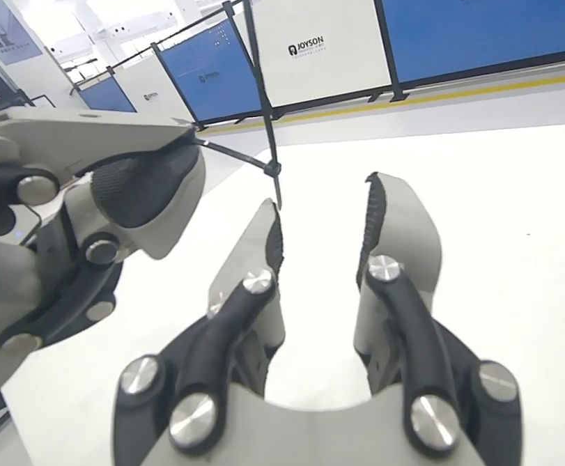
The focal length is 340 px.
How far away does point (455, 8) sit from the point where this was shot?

about 1742 millimeters

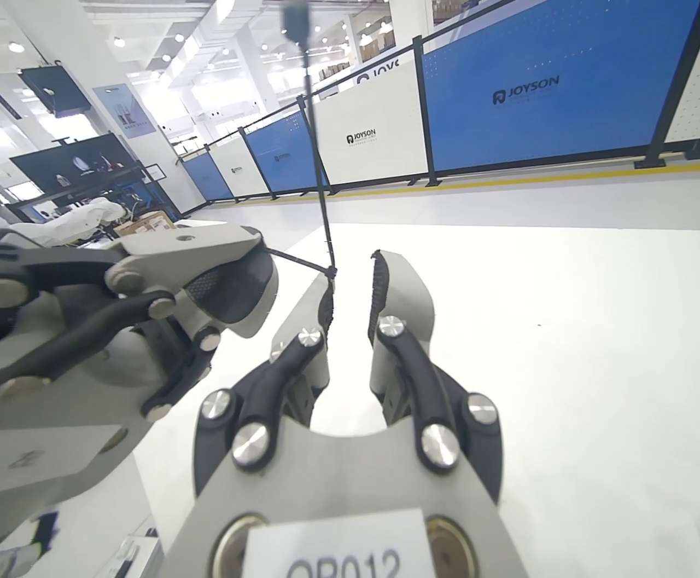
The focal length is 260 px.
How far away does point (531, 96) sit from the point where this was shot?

about 1692 millimeters

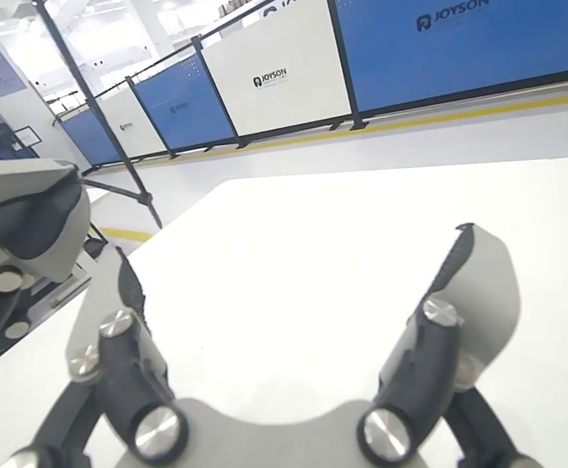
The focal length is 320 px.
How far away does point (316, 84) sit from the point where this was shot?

about 2434 millimeters

